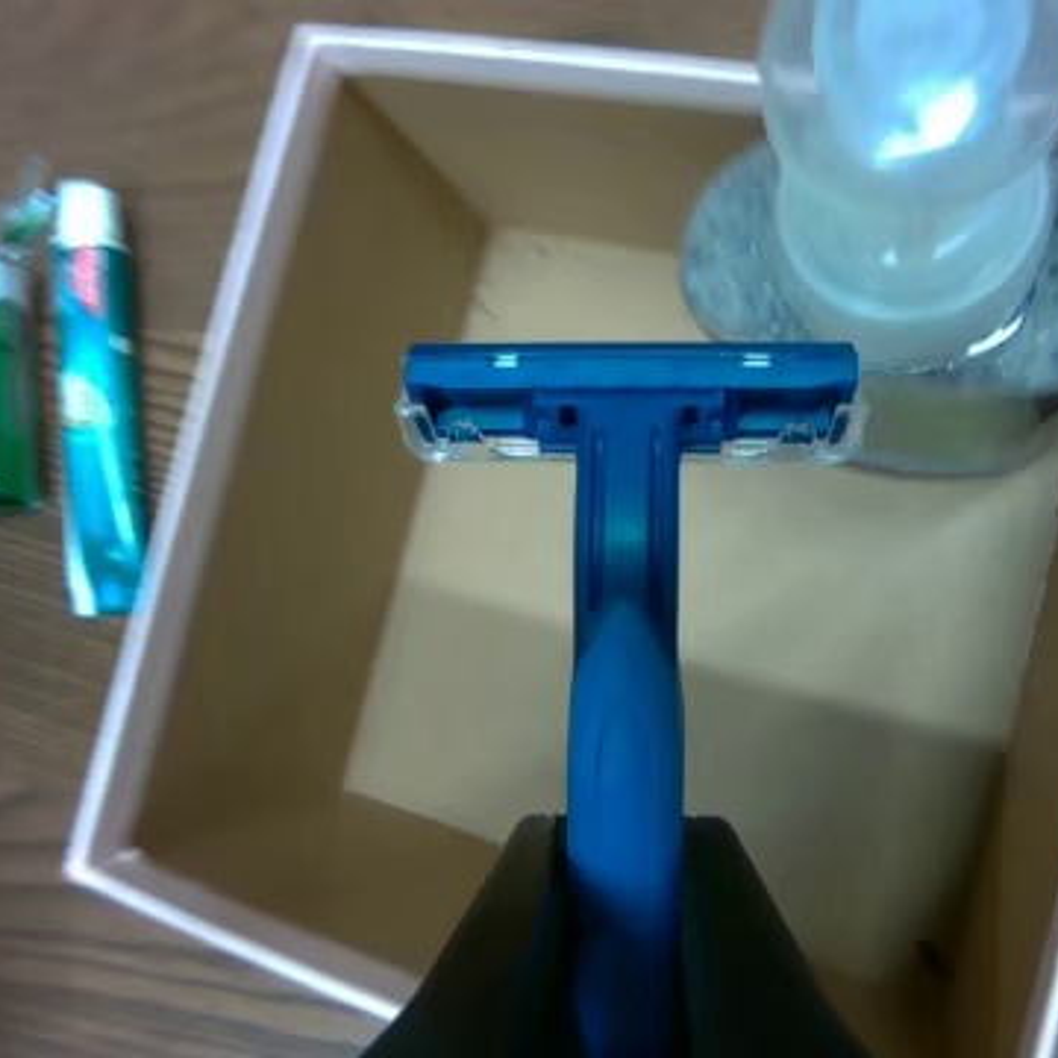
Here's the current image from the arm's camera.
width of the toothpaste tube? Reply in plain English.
The toothpaste tube is approximately 2.4 cm in width.
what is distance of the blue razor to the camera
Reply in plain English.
The z-distance from the camera to the blue razor is 9.9 cm.
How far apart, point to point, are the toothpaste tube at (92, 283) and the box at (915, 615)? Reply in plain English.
Going straight from the toothpaste tube at (92, 283) to the box at (915, 615) covers 28.2 cm.
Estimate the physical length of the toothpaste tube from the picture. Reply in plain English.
In the real world, the longest dimension of the toothpaste tube is about 14.5 cm.
